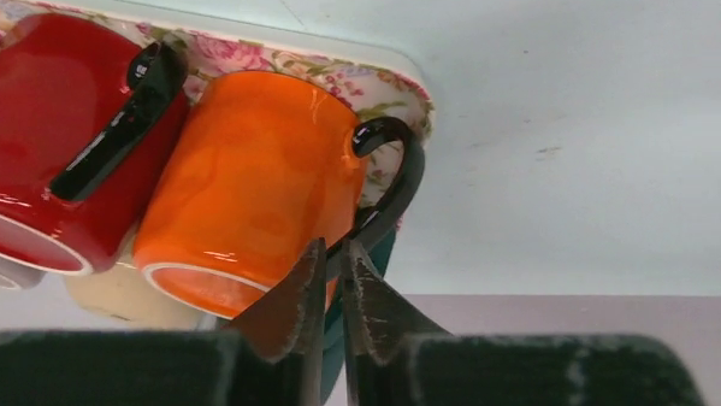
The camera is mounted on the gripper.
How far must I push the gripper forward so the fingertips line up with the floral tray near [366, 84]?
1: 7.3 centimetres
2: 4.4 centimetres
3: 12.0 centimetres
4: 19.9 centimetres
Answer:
1: 7.3 centimetres
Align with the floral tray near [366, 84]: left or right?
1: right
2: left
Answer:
1: right
